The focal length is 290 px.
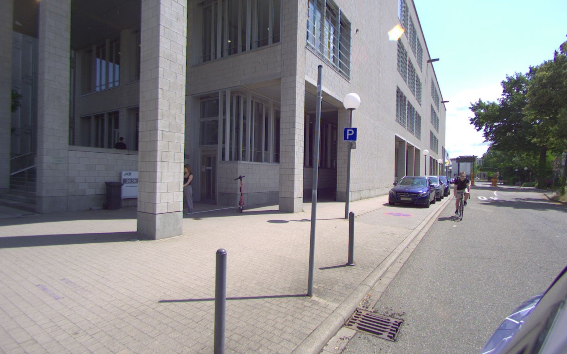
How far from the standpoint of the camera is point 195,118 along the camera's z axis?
13.6 m

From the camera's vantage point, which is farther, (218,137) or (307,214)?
(218,137)

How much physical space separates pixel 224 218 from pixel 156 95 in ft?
13.4

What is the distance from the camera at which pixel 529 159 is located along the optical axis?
198 feet

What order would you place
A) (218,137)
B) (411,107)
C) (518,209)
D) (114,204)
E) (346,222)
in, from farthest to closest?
(411,107)
(518,209)
(218,137)
(114,204)
(346,222)

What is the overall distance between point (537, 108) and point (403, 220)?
17301 millimetres

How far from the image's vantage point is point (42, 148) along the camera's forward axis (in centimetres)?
879

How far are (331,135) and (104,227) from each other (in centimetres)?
1732

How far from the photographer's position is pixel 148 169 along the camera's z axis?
5.91 metres

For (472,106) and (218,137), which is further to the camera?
(472,106)

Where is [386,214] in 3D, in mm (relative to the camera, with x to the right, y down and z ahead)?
(3854, 1432, 10626)

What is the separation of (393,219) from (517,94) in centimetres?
5377

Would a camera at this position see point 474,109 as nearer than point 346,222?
No

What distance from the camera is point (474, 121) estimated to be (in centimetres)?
4888

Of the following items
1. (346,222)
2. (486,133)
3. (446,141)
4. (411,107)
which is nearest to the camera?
(346,222)

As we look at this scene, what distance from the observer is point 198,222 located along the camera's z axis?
771 centimetres

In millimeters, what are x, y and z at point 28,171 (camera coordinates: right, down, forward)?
(-9292, -89, 10835)

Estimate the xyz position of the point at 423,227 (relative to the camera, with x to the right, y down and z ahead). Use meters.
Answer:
(4.14, 1.50, 8.42)

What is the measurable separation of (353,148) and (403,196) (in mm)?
3434

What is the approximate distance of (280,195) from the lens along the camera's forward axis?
1058 cm

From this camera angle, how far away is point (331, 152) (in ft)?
71.1

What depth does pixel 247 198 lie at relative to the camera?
12195 mm

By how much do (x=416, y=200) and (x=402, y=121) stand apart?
15555 mm
